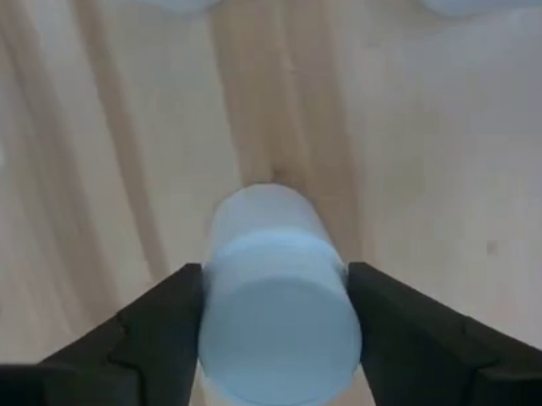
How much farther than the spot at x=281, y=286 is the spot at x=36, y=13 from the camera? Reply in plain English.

Relative to the camera, the spot at x=36, y=13 is deeper than the spot at x=281, y=286 by 49 millimeters.

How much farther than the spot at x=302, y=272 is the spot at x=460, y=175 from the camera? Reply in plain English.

Relative to the camera, the spot at x=460, y=175 is deeper than the spot at x=302, y=272 by 61 millimeters.

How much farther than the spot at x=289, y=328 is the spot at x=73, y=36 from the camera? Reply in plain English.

Relative to the camera, the spot at x=73, y=36 is deeper than the spot at x=289, y=328 by 49 millimeters.

